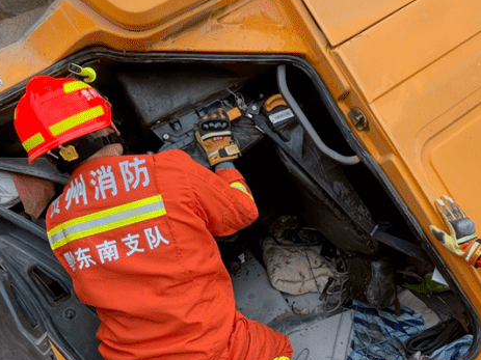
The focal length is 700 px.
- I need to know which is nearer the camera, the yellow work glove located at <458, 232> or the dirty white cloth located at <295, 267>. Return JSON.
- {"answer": "yellow work glove"}
